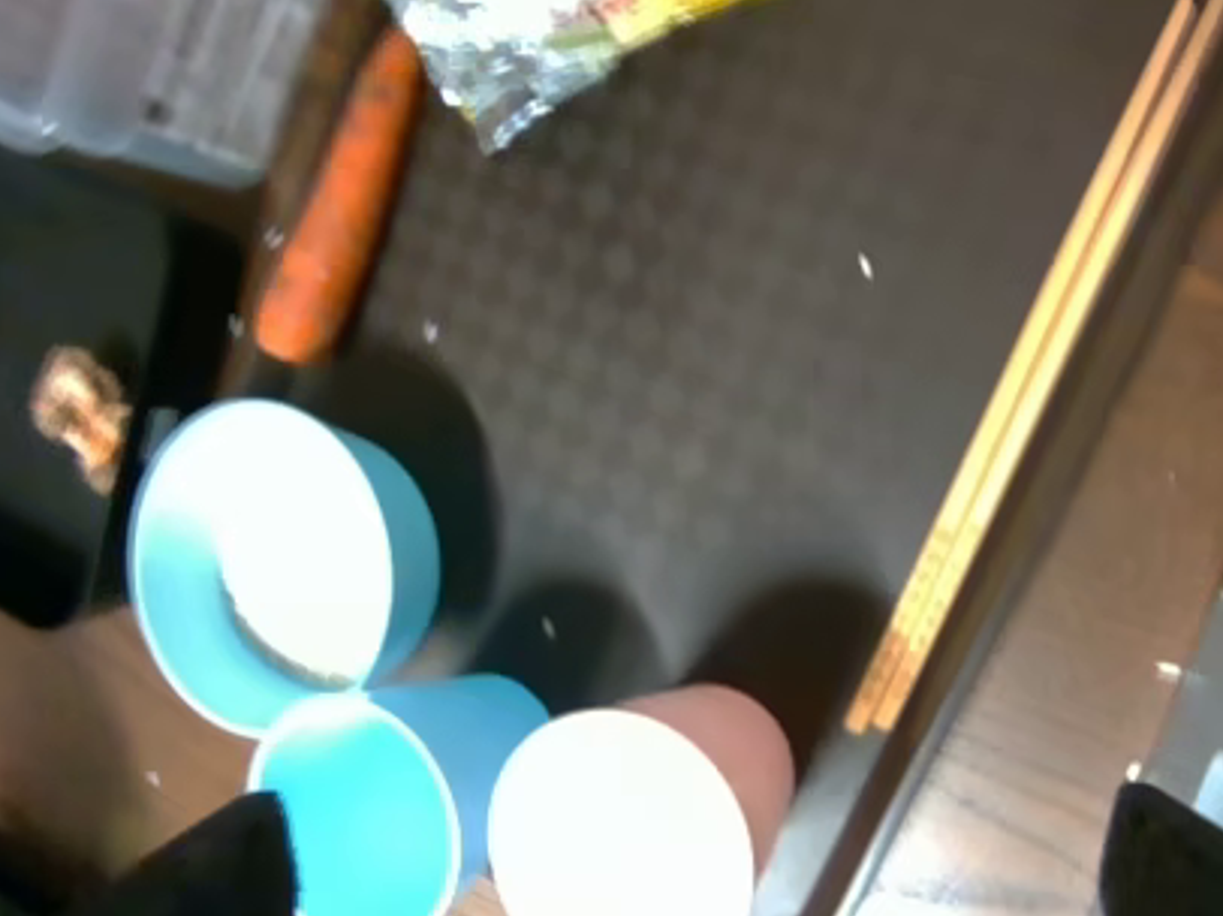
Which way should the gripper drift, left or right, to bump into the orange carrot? left
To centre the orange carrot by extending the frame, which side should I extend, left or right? left
